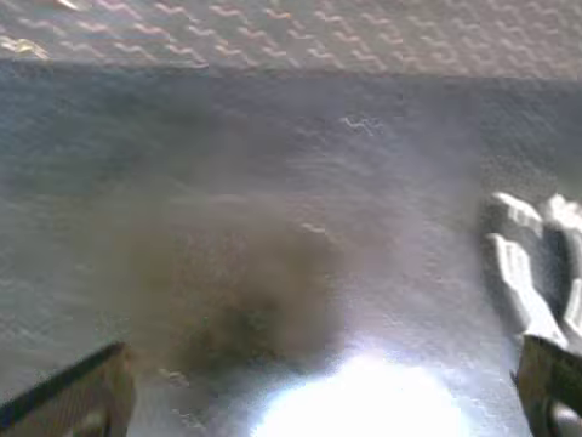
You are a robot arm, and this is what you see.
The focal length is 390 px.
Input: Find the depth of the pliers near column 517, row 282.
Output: 0.216 m
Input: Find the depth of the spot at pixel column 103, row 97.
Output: 0.220 m
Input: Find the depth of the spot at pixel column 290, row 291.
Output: 0.202 m
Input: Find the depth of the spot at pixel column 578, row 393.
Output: 0.071 m
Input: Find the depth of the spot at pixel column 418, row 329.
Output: 0.203 m
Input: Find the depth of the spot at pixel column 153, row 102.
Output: 0.222 m
